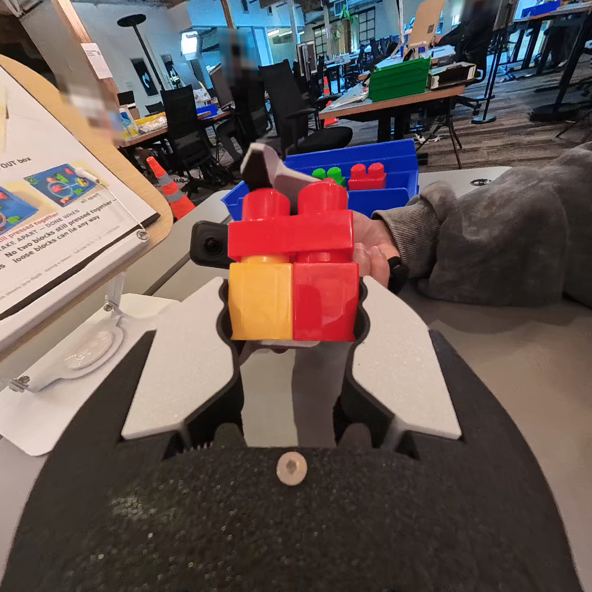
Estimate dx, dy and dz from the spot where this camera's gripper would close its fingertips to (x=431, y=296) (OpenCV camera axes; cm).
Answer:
(15.9, 1.0, 14.8)

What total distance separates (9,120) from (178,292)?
10.06 inches

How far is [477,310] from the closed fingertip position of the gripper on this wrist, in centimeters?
23.9

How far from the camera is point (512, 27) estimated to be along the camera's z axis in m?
3.773

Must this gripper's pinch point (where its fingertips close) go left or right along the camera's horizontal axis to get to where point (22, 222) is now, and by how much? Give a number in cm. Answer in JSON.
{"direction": "left", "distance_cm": 25.1}

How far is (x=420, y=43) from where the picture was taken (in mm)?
1769

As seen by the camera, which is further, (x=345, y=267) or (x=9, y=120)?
(x=9, y=120)

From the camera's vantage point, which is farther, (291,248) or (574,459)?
(574,459)

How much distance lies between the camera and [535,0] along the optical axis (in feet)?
11.979

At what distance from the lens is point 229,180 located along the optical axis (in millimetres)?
3281

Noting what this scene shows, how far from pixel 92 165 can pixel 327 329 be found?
1.117 feet

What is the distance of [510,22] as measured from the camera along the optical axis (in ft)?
7.993

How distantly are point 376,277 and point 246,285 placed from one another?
4.65 inches

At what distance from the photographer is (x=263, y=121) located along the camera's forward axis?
3202 mm

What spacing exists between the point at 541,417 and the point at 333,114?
1.740 meters

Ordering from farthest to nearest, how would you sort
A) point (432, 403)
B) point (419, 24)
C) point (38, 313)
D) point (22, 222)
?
point (419, 24) > point (22, 222) > point (38, 313) > point (432, 403)

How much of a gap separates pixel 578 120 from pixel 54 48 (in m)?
7.955

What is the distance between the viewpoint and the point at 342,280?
0.381 feet

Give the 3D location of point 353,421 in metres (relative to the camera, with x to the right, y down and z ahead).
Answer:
(0.018, 0.038, 0.075)

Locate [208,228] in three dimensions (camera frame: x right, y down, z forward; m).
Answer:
(-0.086, -0.067, 0.244)

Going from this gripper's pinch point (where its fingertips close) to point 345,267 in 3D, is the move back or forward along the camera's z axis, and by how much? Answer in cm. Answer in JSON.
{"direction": "back", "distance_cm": 2.7}

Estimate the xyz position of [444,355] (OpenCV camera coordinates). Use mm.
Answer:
(47, 19, 79)

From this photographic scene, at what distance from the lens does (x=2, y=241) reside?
21.6cm

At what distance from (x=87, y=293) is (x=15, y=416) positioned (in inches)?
7.66

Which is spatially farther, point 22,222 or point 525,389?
point 22,222

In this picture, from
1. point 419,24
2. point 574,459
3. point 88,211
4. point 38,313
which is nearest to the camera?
point 574,459

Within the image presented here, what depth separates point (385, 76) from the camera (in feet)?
4.228
